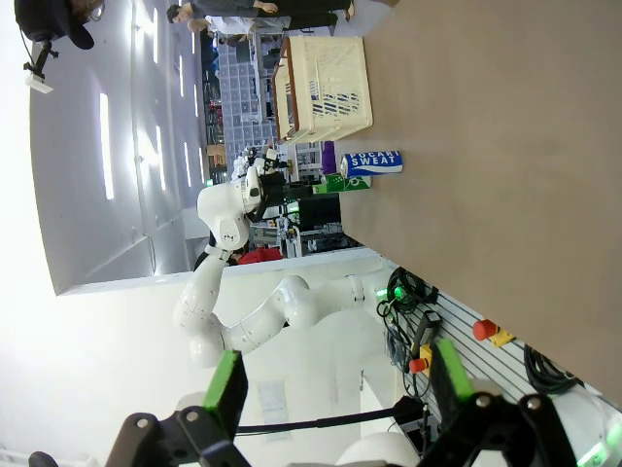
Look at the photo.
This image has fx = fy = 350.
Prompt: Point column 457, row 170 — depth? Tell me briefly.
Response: The camera sees point column 457, row 170 at a depth of 0.6 m.

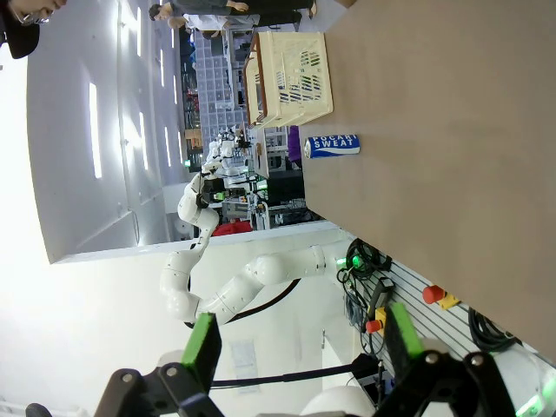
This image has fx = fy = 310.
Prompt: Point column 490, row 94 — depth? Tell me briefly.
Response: The camera sees point column 490, row 94 at a depth of 0.3 m.

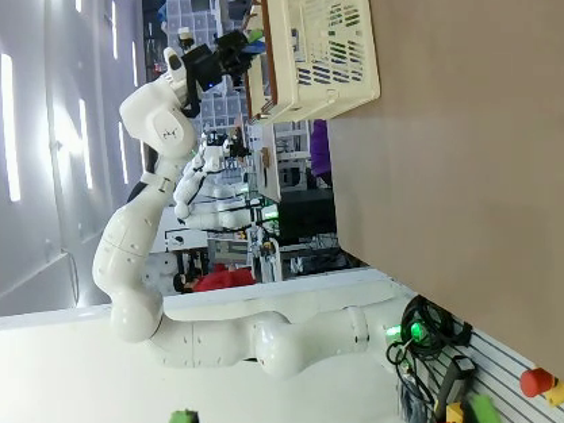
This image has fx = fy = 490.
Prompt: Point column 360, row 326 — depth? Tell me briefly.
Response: The camera sees point column 360, row 326 at a depth of 1.1 m.

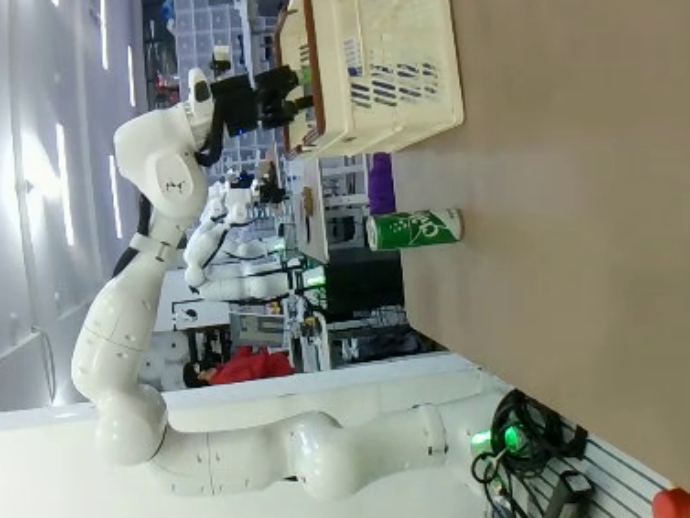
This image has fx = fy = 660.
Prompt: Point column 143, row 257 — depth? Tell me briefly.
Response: The camera sees point column 143, row 257 at a depth of 1.1 m.

